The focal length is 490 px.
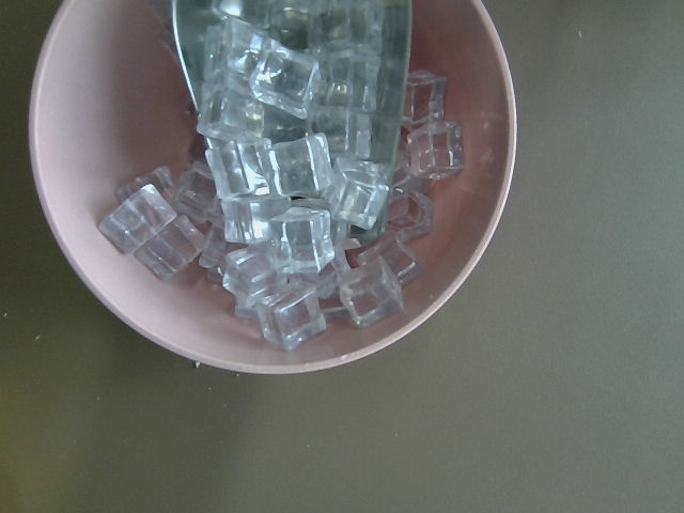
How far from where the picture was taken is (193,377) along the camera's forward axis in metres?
0.302

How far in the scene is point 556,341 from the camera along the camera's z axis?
0.988 feet

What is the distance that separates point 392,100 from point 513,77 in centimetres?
12.5

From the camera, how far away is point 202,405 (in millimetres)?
302

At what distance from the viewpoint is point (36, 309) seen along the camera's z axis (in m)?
0.301

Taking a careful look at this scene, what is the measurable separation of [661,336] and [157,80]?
32.6cm

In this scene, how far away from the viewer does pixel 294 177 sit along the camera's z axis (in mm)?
208

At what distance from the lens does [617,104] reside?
297 mm

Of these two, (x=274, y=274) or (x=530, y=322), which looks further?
(x=530, y=322)

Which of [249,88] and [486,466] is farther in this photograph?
[486,466]

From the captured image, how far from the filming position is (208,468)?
303 mm

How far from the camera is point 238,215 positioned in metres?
0.216

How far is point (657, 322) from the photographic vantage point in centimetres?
30.1

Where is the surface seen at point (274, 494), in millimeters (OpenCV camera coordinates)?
(-43, 147, 303)

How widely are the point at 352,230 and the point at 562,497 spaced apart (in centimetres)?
22.3

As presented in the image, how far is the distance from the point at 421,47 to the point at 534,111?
0.094 metres

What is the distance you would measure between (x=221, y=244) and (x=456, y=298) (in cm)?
14.6

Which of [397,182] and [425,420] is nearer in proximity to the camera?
[397,182]

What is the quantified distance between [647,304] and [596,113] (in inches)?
4.70

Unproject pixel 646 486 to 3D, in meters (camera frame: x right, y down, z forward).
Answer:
(0.187, 0.143, 0.303)

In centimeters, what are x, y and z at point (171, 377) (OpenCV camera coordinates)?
(-10.5, 7.5, 30.2)
